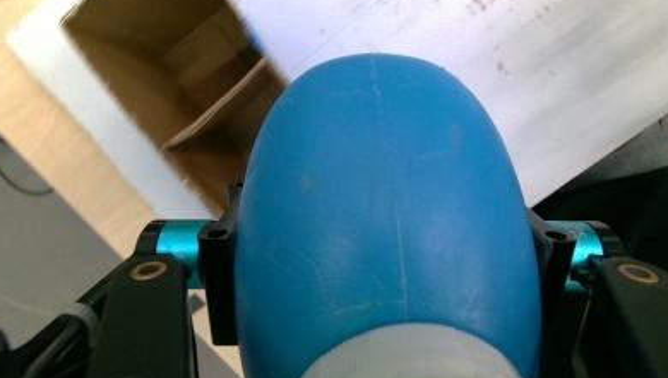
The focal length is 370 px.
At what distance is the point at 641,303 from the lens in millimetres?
64

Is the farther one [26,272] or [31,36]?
[26,272]

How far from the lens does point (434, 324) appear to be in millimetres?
62

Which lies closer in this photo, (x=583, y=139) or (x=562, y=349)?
(x=562, y=349)

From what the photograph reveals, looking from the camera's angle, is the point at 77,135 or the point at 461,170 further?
the point at 77,135

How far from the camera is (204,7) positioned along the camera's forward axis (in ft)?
1.18

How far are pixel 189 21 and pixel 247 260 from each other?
36.1cm

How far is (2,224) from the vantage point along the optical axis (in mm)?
1178

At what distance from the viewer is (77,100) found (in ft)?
1.33

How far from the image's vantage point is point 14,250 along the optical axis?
119.9 centimetres

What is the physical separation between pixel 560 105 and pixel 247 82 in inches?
14.26

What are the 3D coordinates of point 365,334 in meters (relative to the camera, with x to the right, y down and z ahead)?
(0.005, 0.024, 0.060)

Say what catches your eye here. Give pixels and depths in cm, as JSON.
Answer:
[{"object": "bottle", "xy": [384, 219], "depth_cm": 6.8}]

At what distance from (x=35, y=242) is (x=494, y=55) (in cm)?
142.3

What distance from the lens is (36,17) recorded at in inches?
15.14

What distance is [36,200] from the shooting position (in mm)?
1164

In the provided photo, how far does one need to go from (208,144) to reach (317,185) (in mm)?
290

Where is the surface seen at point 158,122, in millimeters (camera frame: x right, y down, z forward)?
(-130, -49, 276)
